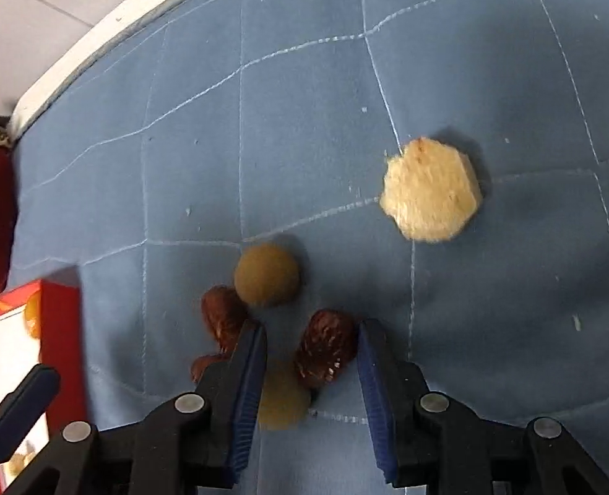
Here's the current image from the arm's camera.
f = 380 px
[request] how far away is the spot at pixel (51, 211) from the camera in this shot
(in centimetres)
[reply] In this image, the depth of the spot at pixel (51, 211) is roughly 24.9 centimeters.
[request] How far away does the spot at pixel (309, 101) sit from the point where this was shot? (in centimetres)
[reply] From the look of it, the spot at pixel (309, 101) is 13.7 centimeters from the camera.
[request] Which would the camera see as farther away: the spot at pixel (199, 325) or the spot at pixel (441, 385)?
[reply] Of the spot at pixel (199, 325) and the spot at pixel (441, 385), the one sitting further away is the spot at pixel (199, 325).
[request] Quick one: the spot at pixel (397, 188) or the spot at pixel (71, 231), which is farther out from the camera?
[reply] Of the spot at pixel (71, 231) and the spot at pixel (397, 188), the one sitting further away is the spot at pixel (71, 231).
